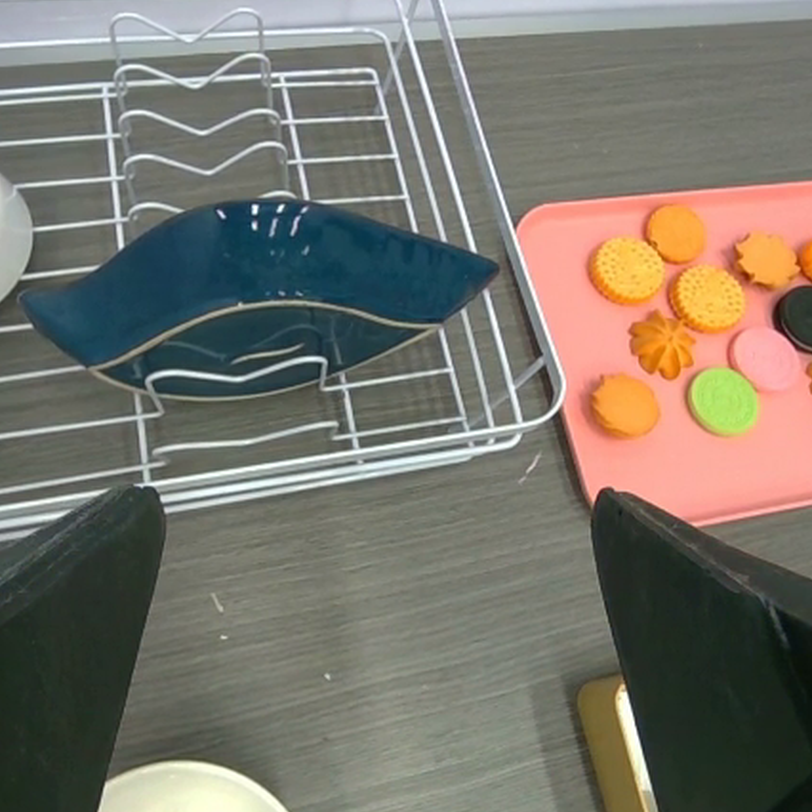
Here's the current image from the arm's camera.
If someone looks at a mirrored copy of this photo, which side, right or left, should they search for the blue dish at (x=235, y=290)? right
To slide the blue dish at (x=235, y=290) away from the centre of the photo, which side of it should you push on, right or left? right
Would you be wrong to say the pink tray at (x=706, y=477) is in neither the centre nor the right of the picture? yes
